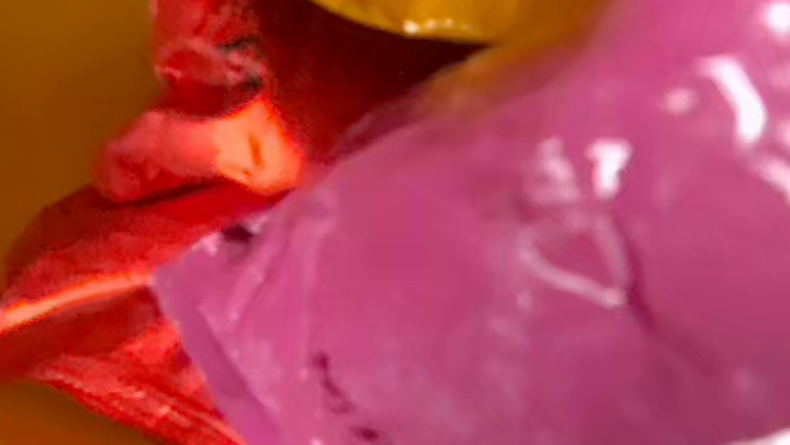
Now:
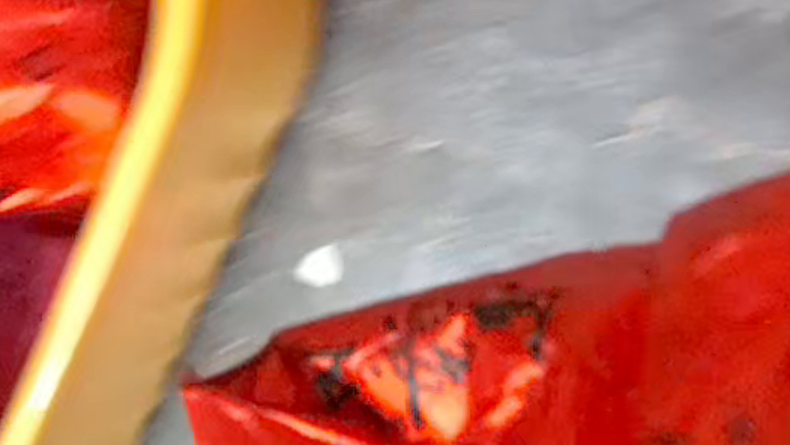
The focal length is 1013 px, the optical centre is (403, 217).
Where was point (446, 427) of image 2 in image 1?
moved
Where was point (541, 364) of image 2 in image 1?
moved
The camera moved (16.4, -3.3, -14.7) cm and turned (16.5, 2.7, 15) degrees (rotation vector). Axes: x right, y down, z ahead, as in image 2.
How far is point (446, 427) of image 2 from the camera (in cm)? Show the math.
Same point in image 1: it moved, so can't triangulate
Depth by eye ≈ 7.5 cm
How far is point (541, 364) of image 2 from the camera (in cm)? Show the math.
Same point in image 1: it moved, so can't triangulate
Depth by eye ≈ 7.4 cm
